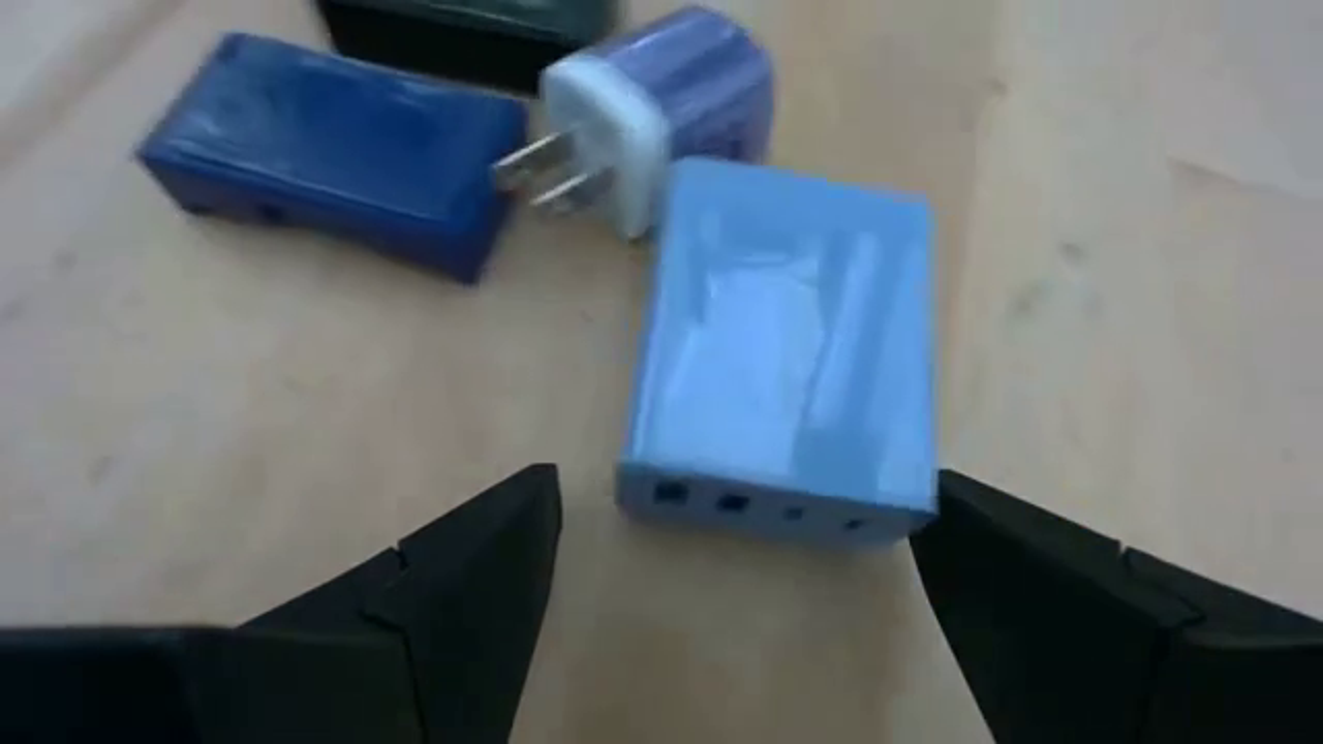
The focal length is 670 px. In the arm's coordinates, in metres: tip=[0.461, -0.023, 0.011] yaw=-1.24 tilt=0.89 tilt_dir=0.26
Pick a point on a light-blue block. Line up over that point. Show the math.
Light-blue block: at (786, 352)
Where the gripper would land: (730, 490)
Offset right in the picture ≈ 0.004 m
Offset up in the picture ≈ 0.011 m
Picture right, in the arm's axes = (cos(yaw), sin(yaw)) = (cos(-1.24), sin(-1.24)) = (0.325, -0.946)
Picture up, in the arm's axes = (-sin(yaw), cos(yaw)) = (0.946, 0.325)
Move = offset right · picture right + offset up · picture up = 0.004 · (0.325, -0.946) + 0.011 · (0.946, 0.325) = (0.012, 0.000) m
New position = tip + move = (0.461, -0.023) + (0.012, 0.000) = (0.473, -0.023) m
Length of the move = √(0.012² + 0.000²) = 0.012 m
Lined up to begin with (within 0.02 m)? 0.012 < 0.02, so yes
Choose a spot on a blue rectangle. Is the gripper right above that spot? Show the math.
Blue rectangle: at (333, 145)
Where the gripper would land: (730, 490)
Offset right in the picture ≈ -0.072 m
Offset up in the picture ≈ 0.055 m
Picture right, in the arm's axes = (cos(yaw), sin(yaw)) = (cos(-1.24), sin(-1.24)) = (0.325, -0.946)
Picture up, in the arm's axes = (-sin(yaw), cos(yaw)) = (0.946, 0.325)
Move = offset right · picture right + offset up · picture up = -0.072 · (0.325, -0.946) + 0.055 · (0.946, 0.325) = (0.029, 0.086) m
New position = tip + move = (0.461, -0.023) + (0.029, 0.086) = (0.490, 0.063) m
Length of the move = √(0.029² + 0.086²) = 0.091 m
Lined up (within 0.02 m)? 0.091 ≥ 0.02, so no
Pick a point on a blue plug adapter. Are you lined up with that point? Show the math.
Blue plug adapter: at (658, 94)
Where the gripper would land: (730, 490)
Offset right in the picture ≈ -0.015 m
Offset up in the picture ≈ 0.057 m
Picture right, in the arm's axes = (cos(yaw), sin(yaw)) = (cos(-1.24), sin(-1.24)) = (0.325, -0.946)
Picture up, in the arm's axes = (-sin(yaw), cos(yaw)) = (0.946, 0.325)
Move = offset right · picture right + offset up · picture up = -0.015 · (0.325, -0.946) + 0.057 · (0.946, 0.325) = (0.049, 0.033) m
New position = tip + move = (0.461, -0.023) + (0.049, 0.033) = (0.510, 0.010) m
Length of the move = √(0.049² + 0.033²) = 0.059 m
Lined up (within 0.02 m)? 0.059 ≥ 0.02, so no
